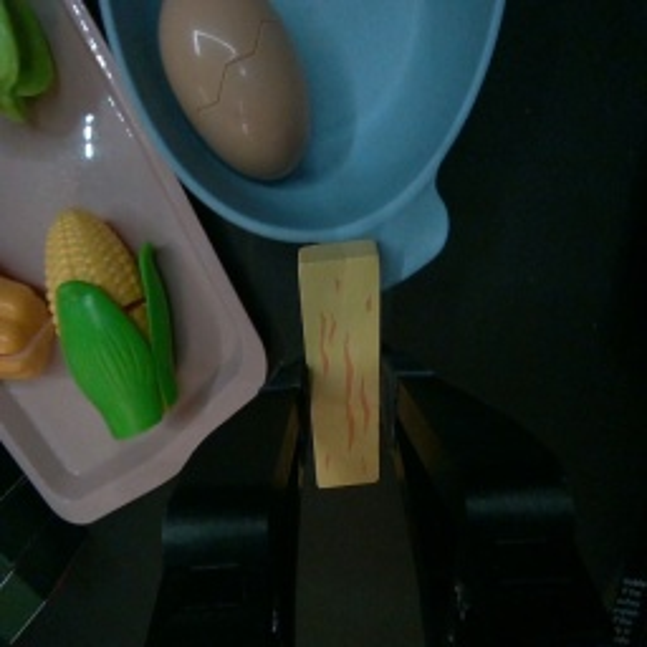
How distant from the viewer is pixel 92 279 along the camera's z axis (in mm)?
164

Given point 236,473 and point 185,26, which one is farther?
point 185,26

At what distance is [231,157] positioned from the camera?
135mm

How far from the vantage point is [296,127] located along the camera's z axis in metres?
0.14

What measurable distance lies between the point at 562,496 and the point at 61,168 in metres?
0.21

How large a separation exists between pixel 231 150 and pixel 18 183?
0.406ft

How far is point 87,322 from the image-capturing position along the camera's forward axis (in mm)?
160

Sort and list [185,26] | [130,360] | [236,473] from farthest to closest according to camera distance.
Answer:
[130,360]
[185,26]
[236,473]

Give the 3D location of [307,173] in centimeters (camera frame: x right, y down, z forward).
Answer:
(-0.7, -4.4, 15.8)

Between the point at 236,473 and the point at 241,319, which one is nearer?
the point at 236,473

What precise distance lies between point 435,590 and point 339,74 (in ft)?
0.45

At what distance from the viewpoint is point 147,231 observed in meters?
0.18

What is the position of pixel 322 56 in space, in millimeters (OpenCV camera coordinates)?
(-1, -77, 154)

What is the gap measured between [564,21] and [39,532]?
31.5 cm

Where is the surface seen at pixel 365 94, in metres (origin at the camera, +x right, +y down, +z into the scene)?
(0.015, -0.067, 0.155)

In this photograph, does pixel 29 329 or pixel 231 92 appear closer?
pixel 231 92

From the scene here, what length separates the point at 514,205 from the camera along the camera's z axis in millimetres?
169

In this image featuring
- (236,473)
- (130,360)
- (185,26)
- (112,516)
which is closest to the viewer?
(236,473)

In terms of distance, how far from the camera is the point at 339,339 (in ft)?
0.40

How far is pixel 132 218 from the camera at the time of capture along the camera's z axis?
0.18 m

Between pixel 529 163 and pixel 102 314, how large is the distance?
0.18m

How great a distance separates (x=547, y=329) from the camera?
181 millimetres

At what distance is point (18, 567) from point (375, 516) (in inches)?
7.59
